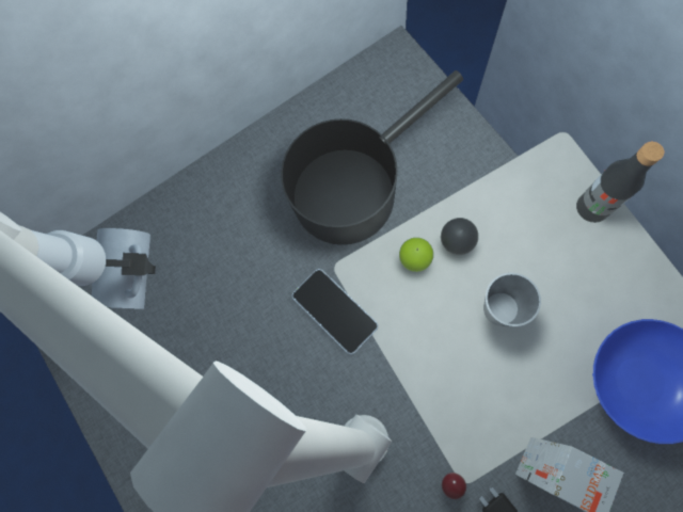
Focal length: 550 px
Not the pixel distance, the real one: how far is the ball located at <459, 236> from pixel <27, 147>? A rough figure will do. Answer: Approx. 27 inches.
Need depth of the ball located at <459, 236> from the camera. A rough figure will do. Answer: Approx. 37 inches.
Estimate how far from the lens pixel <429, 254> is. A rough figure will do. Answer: Approx. 37 inches.
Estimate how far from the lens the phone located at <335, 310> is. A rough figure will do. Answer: Approx. 38 inches.
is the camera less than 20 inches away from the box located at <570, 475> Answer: No.
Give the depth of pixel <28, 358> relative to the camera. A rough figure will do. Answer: Approx. 73 inches.
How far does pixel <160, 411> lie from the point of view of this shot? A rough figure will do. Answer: Approx. 11 inches.
